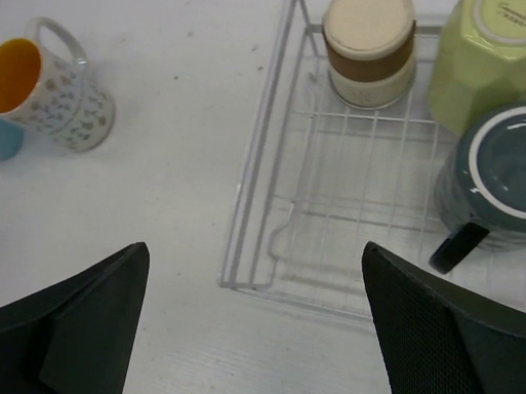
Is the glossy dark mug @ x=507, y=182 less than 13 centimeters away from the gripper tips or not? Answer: No.
